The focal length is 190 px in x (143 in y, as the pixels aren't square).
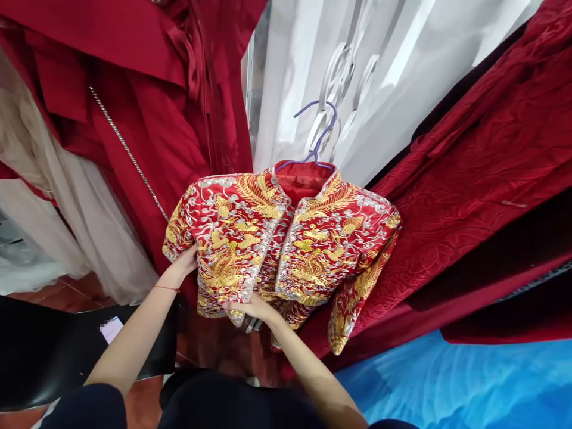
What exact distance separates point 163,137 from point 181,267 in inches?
15.08

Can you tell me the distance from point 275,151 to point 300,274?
1.705ft

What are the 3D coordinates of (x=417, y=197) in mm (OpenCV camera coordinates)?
(224, -39, 358)

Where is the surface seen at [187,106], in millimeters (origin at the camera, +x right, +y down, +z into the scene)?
(-214, -310, 382)

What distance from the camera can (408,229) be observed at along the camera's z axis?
1.243 ft

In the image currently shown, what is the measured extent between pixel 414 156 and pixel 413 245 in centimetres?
19.8

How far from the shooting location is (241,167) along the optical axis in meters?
0.588

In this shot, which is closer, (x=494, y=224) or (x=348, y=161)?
(x=494, y=224)

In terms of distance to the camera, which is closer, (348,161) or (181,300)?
(348,161)

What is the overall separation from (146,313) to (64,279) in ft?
6.235

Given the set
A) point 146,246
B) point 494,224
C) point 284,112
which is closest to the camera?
point 494,224

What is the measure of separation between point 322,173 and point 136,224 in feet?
2.104

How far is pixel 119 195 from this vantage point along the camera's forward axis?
50.6 cm

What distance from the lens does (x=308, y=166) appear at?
33.5 centimetres

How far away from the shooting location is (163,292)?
0.355m

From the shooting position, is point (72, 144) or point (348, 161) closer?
point (72, 144)

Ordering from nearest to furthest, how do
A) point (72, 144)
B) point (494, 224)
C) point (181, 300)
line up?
1. point (494, 224)
2. point (72, 144)
3. point (181, 300)

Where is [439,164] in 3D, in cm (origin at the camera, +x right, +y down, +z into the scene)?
(24.6, -10.8, 33.9)

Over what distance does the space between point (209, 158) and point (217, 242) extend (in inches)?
11.60

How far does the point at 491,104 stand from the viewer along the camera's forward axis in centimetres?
27.8

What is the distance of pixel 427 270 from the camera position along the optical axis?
32.5cm

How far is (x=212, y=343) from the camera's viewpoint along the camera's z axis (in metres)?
1.138

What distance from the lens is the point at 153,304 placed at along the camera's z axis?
33.1cm
